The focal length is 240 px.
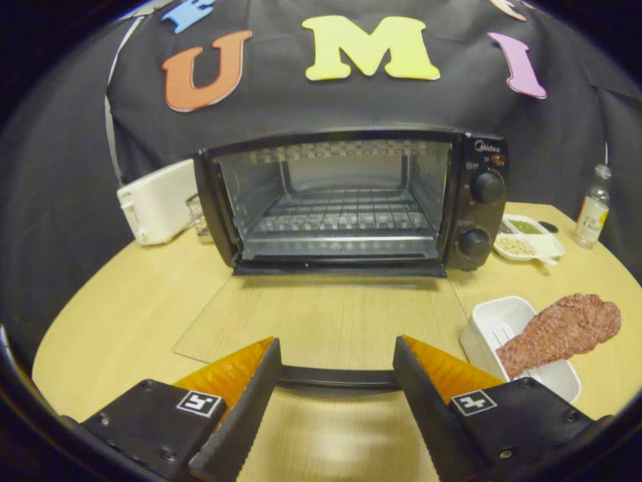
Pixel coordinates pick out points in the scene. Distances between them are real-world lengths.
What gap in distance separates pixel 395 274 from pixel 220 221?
221 mm

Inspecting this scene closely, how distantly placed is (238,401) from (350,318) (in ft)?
0.604

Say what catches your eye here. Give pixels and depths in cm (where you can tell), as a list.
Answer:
- white tray [499, 323]: 18.7 cm
- divided white dish [527, 237]: 30.1 cm
- white appliance [158, 202]: 41.7 cm
- food [559, 328]
- wooden table [129, 304]
- door handle [337, 378]: 14.5 cm

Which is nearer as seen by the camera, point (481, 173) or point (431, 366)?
point (431, 366)

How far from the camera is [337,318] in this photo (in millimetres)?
247

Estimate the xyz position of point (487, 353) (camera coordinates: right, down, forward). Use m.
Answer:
(0.130, 0.102, 0.137)

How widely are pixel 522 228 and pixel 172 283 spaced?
2.062 feet

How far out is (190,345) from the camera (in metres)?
0.223

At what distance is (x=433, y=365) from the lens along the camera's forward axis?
0.096 metres

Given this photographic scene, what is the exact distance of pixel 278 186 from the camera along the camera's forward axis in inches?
16.98

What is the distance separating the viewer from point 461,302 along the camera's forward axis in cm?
23.9

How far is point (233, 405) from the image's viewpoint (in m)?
0.070

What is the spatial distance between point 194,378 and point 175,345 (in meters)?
0.189

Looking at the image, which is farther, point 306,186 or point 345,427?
point 306,186

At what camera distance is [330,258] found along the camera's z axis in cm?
29.4

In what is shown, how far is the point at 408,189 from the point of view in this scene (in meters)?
0.417

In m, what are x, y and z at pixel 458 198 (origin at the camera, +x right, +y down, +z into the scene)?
(0.139, -0.052, 0.216)

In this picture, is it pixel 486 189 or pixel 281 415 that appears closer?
pixel 281 415
